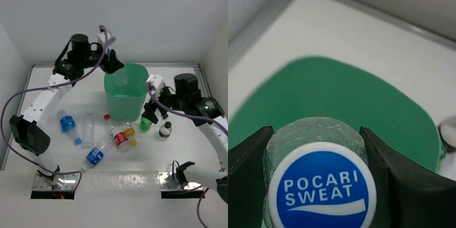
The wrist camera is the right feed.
Question: Sideways adjustment for the held bottle @ column 322, row 198 (centimetres)?
Answer: right 0.5

